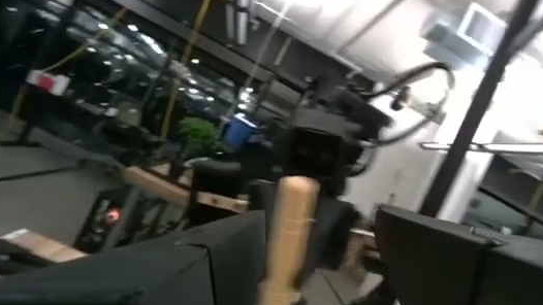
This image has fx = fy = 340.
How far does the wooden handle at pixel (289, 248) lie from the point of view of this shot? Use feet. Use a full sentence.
Along the camera's viewing axis, the wooden handle at pixel (289, 248) is 0.6 feet out.
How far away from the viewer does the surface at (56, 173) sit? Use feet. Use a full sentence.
The camera is separated from the surface at (56, 173) by 11.8 feet.
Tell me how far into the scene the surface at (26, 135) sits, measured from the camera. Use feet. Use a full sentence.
Seen from the camera, the surface at (26, 135) lies at a depth of 13.3 feet.
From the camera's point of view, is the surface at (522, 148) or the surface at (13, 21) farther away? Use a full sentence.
In this photo, of the surface at (13, 21) and the surface at (522, 148), the more distant one is the surface at (13, 21).
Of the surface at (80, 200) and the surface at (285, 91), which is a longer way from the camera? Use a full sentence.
Of the two, the surface at (80, 200) and the surface at (285, 91), the farther is the surface at (285, 91).
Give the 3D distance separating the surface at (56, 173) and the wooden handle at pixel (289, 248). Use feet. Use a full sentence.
The distance of the surface at (56, 173) from the wooden handle at pixel (289, 248) is about 13.5 feet.
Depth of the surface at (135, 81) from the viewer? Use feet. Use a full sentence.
The estimated depth of the surface at (135, 81) from the camera is 15.3 feet.
